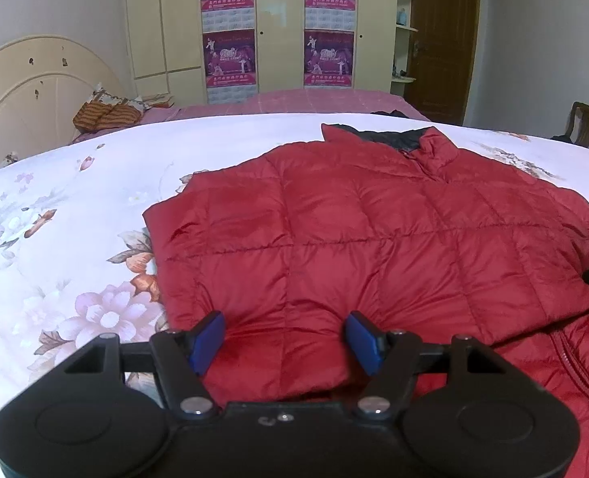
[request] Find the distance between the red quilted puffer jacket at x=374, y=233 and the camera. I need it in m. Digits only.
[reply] 0.196
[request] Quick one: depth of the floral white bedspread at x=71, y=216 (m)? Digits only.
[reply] 0.251
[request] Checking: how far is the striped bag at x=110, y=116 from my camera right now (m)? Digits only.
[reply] 1.281
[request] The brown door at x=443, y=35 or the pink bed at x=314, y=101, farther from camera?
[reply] brown door
